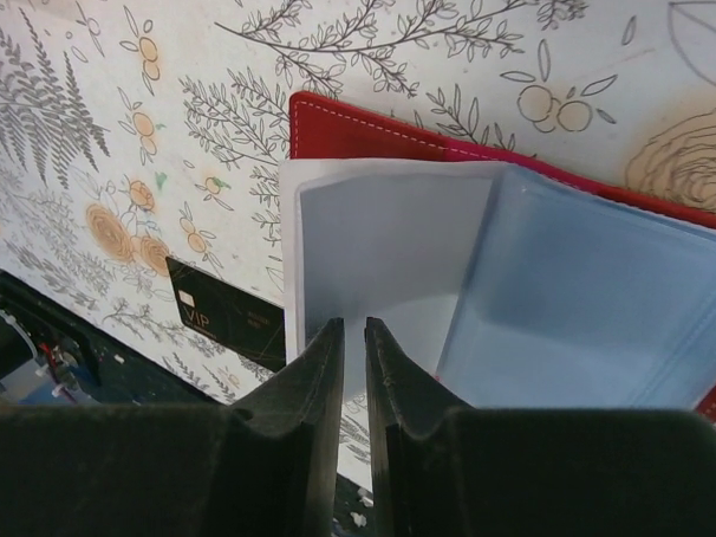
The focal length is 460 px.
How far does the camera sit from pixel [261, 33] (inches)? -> 6.0 inches
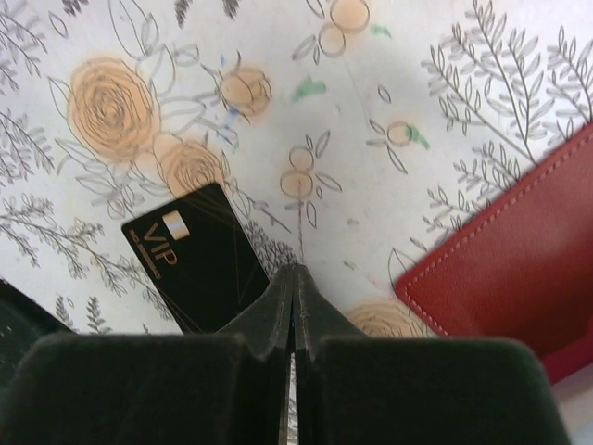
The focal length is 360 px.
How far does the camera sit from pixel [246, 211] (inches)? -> 5.9 inches
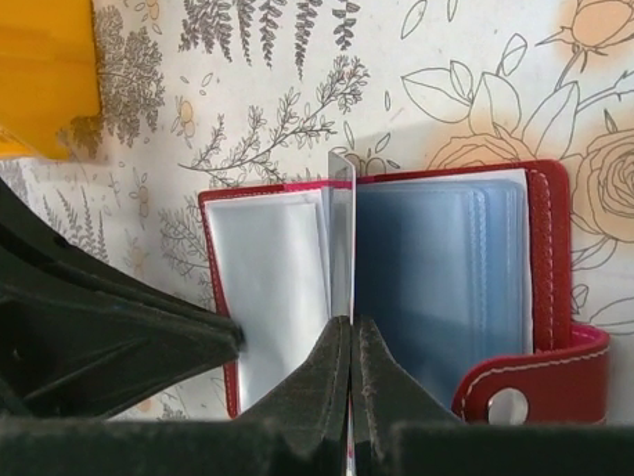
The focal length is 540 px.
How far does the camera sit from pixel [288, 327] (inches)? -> 8.3 inches
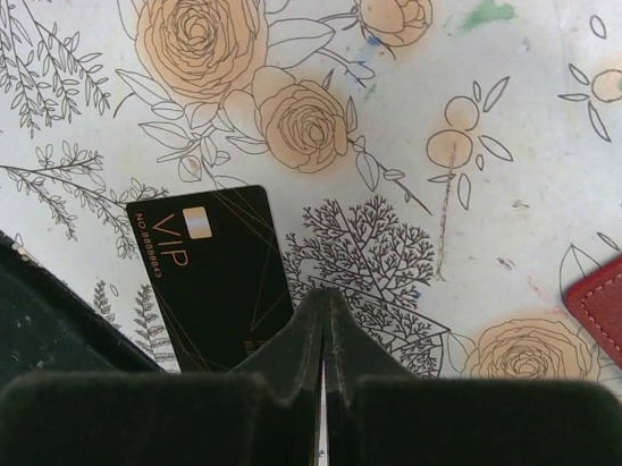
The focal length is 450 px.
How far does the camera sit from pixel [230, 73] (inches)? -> 5.3 inches
